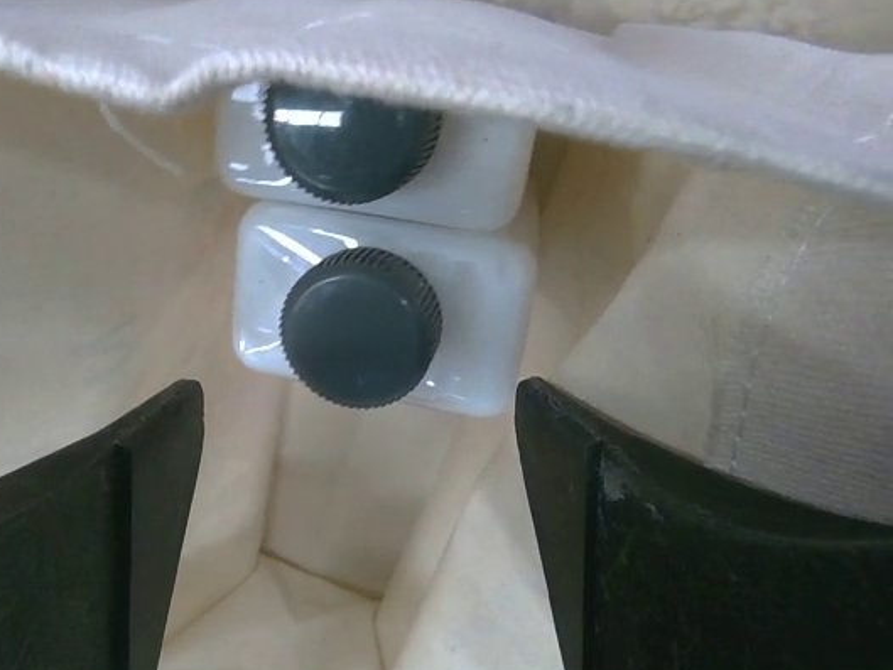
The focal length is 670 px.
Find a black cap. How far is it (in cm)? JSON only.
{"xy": [362, 314], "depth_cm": 14.2}
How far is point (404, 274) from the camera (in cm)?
14.3
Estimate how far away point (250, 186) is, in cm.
16.0
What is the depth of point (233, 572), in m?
0.363
